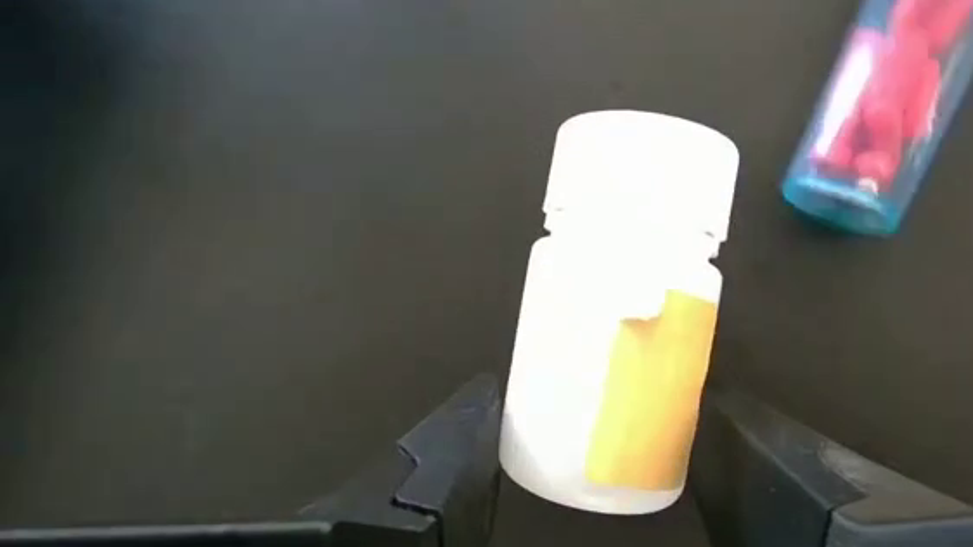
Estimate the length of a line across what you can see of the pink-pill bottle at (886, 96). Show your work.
Physical span ≈ 2.3 cm
Opposite edges: (833, 71), (949, 125)
Span in pixels = √((949 - 833)² + (125 - 71)²) = 128 px
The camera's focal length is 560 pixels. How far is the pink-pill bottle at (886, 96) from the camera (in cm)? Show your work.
Distance from the camera = focal length · physical span / span in pixels = 560 · 2.3 / 128 = 10.1 cm
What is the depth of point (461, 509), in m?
0.071
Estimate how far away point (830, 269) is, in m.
0.119
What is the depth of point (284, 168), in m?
0.155
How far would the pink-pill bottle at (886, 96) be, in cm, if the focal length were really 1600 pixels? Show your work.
Distance from the camera = focal length · physical span / span in pixels = 1600 · 2.3 / 128 = 28.7 cm
